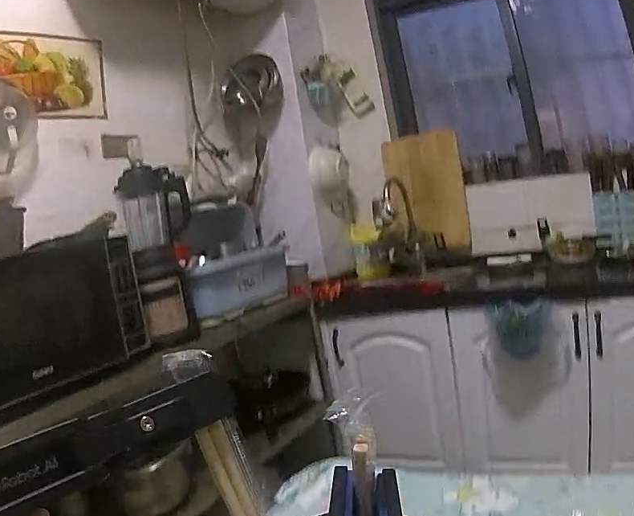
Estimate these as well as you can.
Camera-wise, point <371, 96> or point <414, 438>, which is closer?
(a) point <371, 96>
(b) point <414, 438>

b

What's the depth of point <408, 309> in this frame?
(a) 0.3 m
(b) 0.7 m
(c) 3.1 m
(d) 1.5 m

d

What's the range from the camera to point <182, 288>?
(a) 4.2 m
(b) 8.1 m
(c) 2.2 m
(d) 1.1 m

d

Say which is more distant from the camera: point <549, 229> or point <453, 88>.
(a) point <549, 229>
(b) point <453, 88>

b

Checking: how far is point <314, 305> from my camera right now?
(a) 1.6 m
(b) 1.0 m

a

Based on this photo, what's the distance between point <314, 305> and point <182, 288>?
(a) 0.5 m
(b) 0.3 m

a

